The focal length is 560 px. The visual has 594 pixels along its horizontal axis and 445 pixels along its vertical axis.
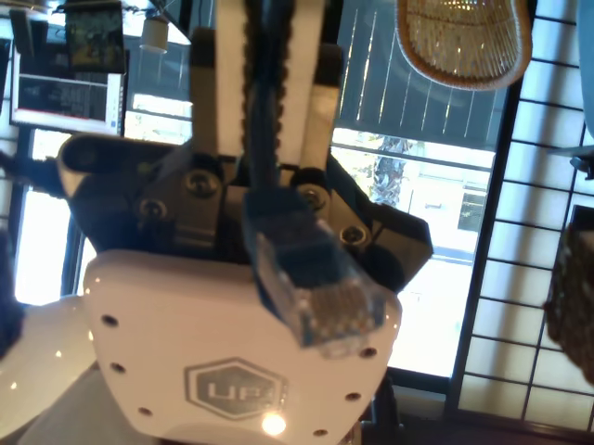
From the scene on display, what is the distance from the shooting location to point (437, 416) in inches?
97.21

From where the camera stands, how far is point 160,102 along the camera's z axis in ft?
9.303

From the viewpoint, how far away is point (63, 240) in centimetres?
284.5

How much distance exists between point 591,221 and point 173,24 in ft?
5.547

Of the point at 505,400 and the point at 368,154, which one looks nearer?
the point at 505,400

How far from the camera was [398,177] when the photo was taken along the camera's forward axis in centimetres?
304.0

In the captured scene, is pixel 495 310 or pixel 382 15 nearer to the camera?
pixel 495 310

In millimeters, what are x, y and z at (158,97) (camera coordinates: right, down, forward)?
(-683, -642, 2839)

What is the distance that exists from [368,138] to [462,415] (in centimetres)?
148.1

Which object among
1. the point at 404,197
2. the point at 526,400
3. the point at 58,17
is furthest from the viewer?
the point at 404,197

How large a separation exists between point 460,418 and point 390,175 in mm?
1279

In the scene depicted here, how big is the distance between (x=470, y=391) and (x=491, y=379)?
4.16 inches

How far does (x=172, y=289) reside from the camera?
0.187 metres

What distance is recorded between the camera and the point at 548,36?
90.13 inches

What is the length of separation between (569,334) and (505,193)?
2.409 m

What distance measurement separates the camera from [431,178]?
2.920 m

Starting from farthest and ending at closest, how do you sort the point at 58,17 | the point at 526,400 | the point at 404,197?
the point at 404,197, the point at 526,400, the point at 58,17

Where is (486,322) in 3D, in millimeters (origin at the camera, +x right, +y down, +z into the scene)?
(814, 407, 2410)

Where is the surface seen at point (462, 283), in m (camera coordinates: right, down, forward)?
(0.768, 0.261, 2.595)

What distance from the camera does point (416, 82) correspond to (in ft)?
9.687

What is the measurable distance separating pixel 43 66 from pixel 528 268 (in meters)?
2.037

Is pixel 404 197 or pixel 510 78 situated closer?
pixel 510 78

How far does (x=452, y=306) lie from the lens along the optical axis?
262.8 cm
